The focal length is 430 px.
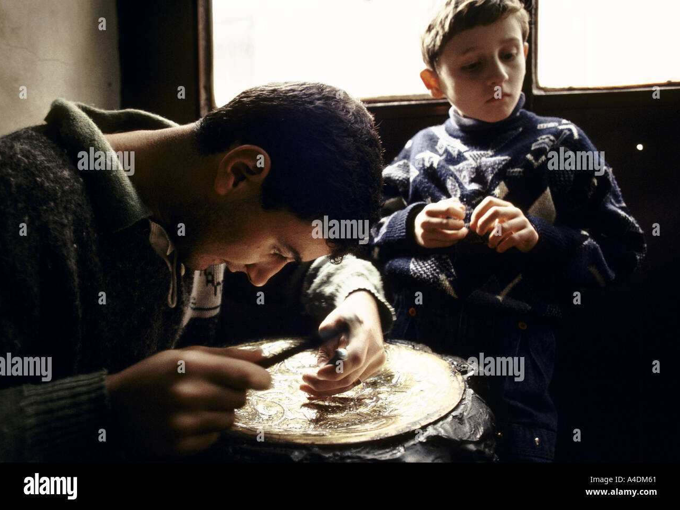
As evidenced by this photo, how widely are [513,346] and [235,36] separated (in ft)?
3.44

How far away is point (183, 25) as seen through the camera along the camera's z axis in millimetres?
1256

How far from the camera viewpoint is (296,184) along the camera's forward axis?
73 cm

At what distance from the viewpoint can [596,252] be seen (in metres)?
0.96

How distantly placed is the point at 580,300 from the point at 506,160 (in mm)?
442

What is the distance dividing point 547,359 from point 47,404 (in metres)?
0.97

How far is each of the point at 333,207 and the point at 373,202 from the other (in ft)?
0.26

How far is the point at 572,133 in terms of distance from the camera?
998 millimetres

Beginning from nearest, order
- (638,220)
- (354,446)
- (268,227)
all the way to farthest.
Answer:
(354,446), (268,227), (638,220)

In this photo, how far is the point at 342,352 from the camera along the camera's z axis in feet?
2.49

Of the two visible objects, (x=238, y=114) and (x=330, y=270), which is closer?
(x=238, y=114)

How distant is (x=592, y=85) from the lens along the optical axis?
115 cm

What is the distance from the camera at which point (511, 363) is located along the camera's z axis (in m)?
1.00

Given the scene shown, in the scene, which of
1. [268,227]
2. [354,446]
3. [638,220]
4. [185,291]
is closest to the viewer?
[354,446]

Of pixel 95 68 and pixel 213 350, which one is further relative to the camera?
pixel 95 68

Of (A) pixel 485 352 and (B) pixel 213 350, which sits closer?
(B) pixel 213 350

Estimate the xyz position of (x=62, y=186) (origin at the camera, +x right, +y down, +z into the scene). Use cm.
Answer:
(-42, -10, 66)

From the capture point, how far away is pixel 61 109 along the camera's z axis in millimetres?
721

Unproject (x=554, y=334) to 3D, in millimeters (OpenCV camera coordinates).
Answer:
(531, 196, 1074)

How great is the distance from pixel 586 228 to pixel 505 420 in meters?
0.47

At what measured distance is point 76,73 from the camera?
3.51 feet

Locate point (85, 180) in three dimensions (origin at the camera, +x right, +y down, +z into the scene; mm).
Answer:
(-412, -121, 699)

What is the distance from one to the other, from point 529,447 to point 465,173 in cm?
62
